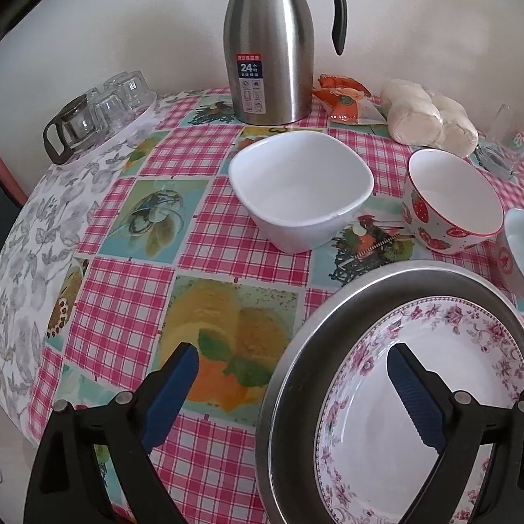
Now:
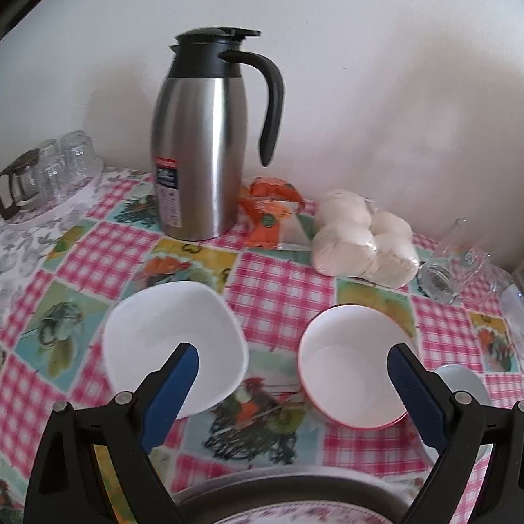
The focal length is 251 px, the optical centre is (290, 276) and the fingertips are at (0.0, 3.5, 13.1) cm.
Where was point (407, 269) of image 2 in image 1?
[469, 140]
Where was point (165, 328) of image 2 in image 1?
[287, 172]
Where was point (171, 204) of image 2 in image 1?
[255, 93]
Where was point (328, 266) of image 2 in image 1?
[404, 135]
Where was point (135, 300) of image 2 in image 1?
[253, 150]
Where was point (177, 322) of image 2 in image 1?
[299, 165]
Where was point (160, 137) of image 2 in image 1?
[236, 38]
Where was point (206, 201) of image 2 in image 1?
[286, 90]
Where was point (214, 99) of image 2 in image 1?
[284, 0]
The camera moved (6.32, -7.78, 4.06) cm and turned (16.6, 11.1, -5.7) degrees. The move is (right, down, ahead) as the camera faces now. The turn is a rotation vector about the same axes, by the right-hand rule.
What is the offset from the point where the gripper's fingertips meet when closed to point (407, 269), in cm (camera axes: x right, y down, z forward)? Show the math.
In image 1: (469, 140)
Lens distortion: too large to triangulate
Depth: about 29.7 cm
Right of the camera: about 14.9 cm
Down from the camera: about -0.9 cm
Offset = (right, down, depth) - fingertips = (14.9, -0.9, 29.7) - (0.0, 3.5, 13.1) = (14.9, -4.4, 16.6) cm
Between the fingers? no
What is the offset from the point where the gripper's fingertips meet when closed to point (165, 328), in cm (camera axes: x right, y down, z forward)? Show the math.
In image 1: (287, 172)
Lens distortion: too large to triangulate
Depth: about 21.2 cm
Right of the camera: about -11.8 cm
Down from the camera: about 4.8 cm
Offset = (right, down, depth) - fingertips = (-11.8, 4.8, 21.2) - (0.0, 3.5, 13.1) = (-11.8, 1.3, 8.1) cm
Between the fingers? no
